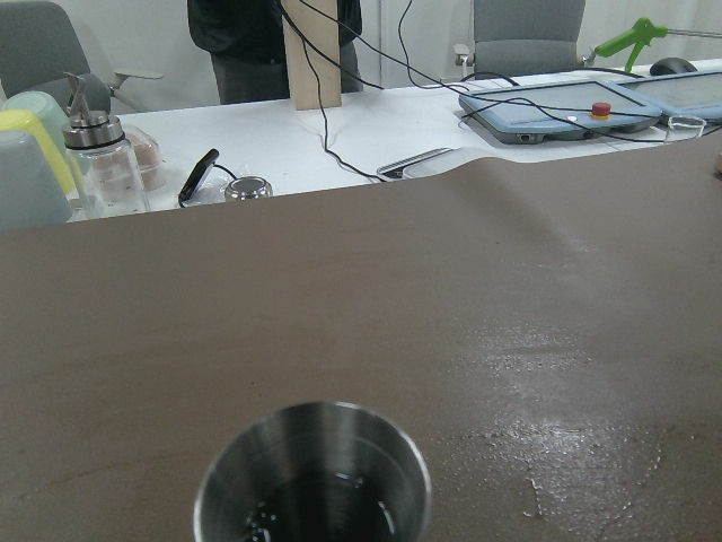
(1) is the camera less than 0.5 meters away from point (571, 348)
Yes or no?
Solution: yes
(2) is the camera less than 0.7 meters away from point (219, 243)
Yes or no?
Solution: yes
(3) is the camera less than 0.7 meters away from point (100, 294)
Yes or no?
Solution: yes
